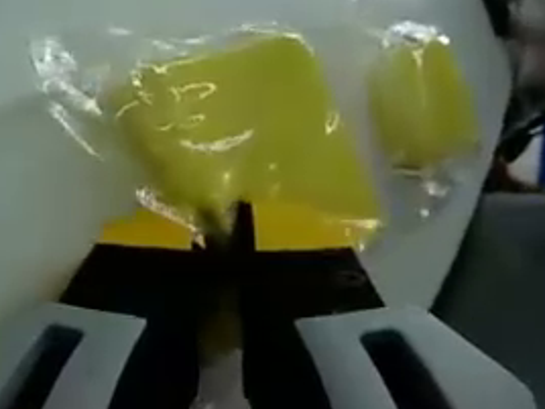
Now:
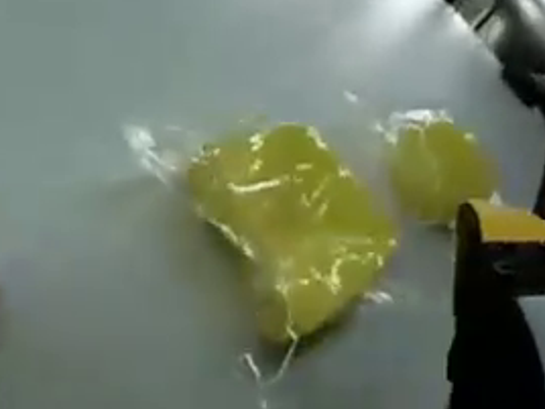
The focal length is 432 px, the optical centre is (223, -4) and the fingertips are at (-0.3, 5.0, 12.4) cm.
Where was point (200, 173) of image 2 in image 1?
[133, 107]
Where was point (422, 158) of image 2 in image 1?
[416, 86]
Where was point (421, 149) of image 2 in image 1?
[417, 76]
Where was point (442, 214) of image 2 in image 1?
[423, 163]
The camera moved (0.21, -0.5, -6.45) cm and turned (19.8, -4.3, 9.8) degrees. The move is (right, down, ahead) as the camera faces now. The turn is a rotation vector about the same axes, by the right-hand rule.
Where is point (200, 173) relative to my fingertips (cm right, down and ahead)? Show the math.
Match in image 1: (133, 107)
Lens distortion: too large to triangulate
Depth ≈ 16.3 cm
Right of the camera ≈ -0.9 cm
Down from the camera ≈ 7.1 cm
Offset = (right, down, depth) − fingertips = (-0.9, 7.1, 16.3) − (-0.3, 5.0, 12.4) = (-0.6, 2.1, 3.9) cm
Between the fingers? no
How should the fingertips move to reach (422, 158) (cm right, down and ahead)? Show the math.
Match in image 1: (416, 86)
Lens distortion: too large to triangulate
Depth ≈ 25.1 cm
Right of the camera ≈ 13.3 cm
Down from the camera ≈ 10.7 cm
Offset = (right, down, depth) − fingertips = (13.3, 10.7, 25.1) − (-0.3, 5.0, 12.4) = (13.6, 5.7, 12.7) cm
Between the fingers? no
